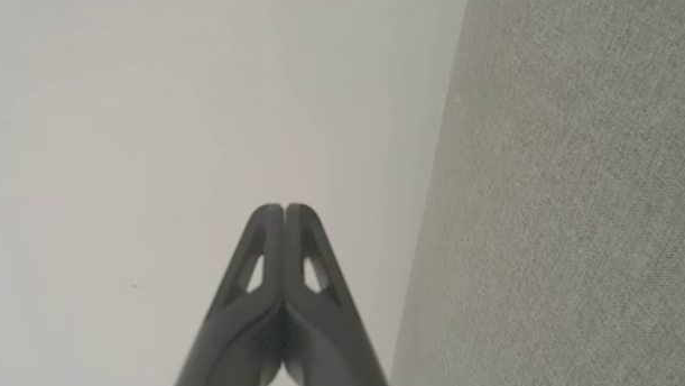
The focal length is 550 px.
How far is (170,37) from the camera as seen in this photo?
0.518 metres

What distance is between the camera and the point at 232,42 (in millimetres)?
531

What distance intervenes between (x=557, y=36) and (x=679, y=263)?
0.343 ft

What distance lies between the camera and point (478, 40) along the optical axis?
0.324m

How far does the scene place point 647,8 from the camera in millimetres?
182

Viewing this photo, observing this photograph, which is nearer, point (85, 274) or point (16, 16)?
point (16, 16)

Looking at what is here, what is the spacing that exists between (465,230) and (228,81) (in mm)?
308

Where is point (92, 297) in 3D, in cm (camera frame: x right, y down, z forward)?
(-31.2, 13.2, 68.0)

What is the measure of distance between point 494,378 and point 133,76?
420mm

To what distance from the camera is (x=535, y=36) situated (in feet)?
0.832

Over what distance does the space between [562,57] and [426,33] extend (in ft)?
1.184

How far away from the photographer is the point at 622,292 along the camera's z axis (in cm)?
20.5

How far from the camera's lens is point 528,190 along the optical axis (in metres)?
0.265

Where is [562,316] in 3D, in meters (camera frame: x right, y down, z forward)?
(0.089, 0.049, 0.243)

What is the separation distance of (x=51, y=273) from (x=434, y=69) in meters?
0.511

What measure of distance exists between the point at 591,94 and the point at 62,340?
2.344 feet

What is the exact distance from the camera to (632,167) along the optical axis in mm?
195

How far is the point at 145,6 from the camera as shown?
50.1 centimetres

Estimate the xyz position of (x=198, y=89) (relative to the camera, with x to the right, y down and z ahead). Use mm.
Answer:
(-147, -106, 549)
